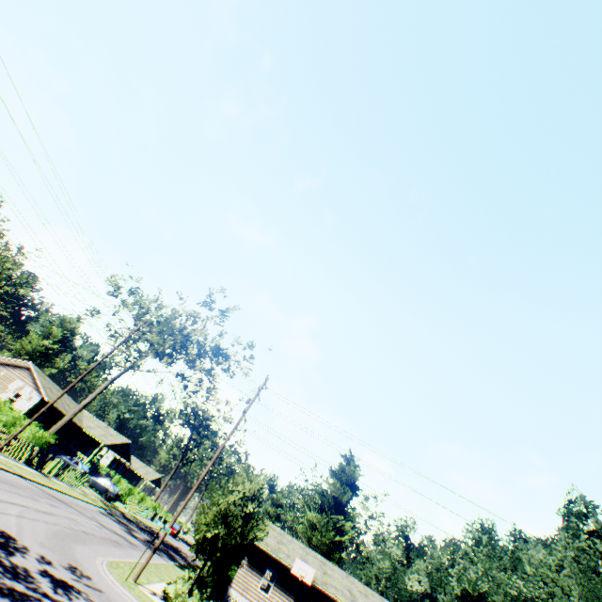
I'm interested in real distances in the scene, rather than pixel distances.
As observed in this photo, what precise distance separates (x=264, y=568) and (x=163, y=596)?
1396cm

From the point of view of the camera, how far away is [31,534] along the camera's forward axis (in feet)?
37.2

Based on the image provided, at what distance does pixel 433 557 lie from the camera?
6506 cm

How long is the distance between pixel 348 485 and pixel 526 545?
29.8m

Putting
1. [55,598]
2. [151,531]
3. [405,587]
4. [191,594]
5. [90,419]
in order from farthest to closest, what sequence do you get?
[405,587]
[90,419]
[151,531]
[191,594]
[55,598]

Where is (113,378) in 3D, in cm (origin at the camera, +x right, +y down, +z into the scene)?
(-1917, 793, 3075)

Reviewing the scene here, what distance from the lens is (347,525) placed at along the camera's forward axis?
126ft

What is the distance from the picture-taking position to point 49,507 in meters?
16.6

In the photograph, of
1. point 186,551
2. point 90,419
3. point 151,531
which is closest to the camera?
point 151,531

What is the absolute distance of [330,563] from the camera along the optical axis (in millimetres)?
29719

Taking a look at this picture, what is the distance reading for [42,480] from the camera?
21500mm

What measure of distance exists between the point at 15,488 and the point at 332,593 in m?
23.6

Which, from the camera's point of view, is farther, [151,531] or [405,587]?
[405,587]

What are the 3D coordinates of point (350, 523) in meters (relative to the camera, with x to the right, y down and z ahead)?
(6.09, 27.41, 37.09)

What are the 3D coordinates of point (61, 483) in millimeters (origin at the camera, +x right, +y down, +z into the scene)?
(-20417, 15523, 25672)

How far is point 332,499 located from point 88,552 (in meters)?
32.9

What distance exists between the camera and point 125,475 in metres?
68.6

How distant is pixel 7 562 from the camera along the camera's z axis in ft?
27.7

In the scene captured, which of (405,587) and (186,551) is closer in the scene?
(186,551)

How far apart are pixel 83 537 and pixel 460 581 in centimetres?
4981

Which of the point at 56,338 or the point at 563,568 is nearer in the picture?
the point at 563,568

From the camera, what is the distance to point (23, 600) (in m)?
7.33

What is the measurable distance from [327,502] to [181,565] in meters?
19.2
